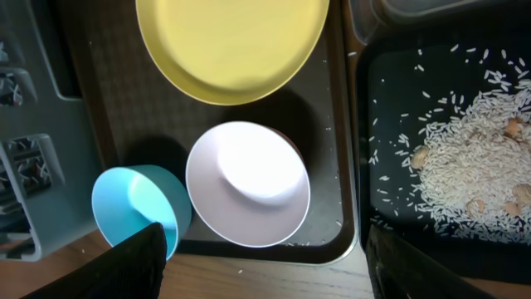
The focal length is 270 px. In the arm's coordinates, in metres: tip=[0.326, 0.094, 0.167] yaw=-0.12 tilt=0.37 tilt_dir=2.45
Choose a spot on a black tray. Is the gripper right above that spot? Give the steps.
Black tray: pixel (389, 124)
Where the gripper would land: (320, 144)
Offset right in the image ≈ 0.058 m
Offset up in the image ≈ 0.022 m
Image right, in the arm's axes = (cos(yaw), sin(yaw)) = (cos(-0.12), sin(-0.12)) = (0.993, -0.120)
Image up, in the arm's axes = (-sin(yaw), cos(yaw)) = (0.120, 0.993)
Move = offset right × image right + offset up × image up = 0.058 × (0.993, -0.120) + 0.022 × (0.120, 0.993) = (0.060, 0.015) m
Target = tip + move = (0.326, 0.094) + (0.060, 0.015) = (0.386, 0.109) m
Length of the move = √(0.060² + 0.015²) = 0.062 m
Lined up (within 0.02 m)? 0.062 ≥ 0.02, so no
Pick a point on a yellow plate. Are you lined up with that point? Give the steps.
Yellow plate: pixel (233, 41)
Where the gripper would land: (320, 144)
Offset right in the image ≈ -0.086 m
Offset up in the image ≈ 0.095 m
Image right, in the arm's axes = (cos(yaw), sin(yaw)) = (cos(-0.12), sin(-0.12)) = (0.993, -0.120)
Image up, in the arm's axes = (-sin(yaw), cos(yaw)) = (0.120, 0.993)
Move = offset right × image right + offset up × image up = -0.086 × (0.993, -0.120) + 0.095 × (0.120, 0.993) = (-0.074, 0.105) m
Target = tip + move = (0.326, 0.094) + (-0.074, 0.105) = (0.252, 0.199) m
Length of the move = √((-0.074)² + 0.105²) = 0.128 m
Lined up (within 0.02 m)? 0.128 ≥ 0.02, so no
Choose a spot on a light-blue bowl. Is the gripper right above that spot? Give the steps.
Light-blue bowl: pixel (133, 203)
Where the gripper would land: (320, 144)
Offset right in the image ≈ -0.236 m
Offset up in the image ≈ -0.096 m
Image right, in the arm's axes = (cos(yaw), sin(yaw)) = (cos(-0.12), sin(-0.12)) = (0.993, -0.120)
Image up, in the arm's axes = (-sin(yaw), cos(yaw)) = (0.120, 0.993)
Move = offset right × image right + offset up × image up = -0.236 × (0.993, -0.120) + (-0.096) × (0.120, 0.993) = (-0.246, -0.067) m
Target = tip + move = (0.326, 0.094) + (-0.246, -0.067) = (0.080, 0.027) m
Length of the move = √((-0.246)² + (-0.067)²) = 0.255 m
Lined up (within 0.02 m)? 0.255 ≥ 0.02, so no
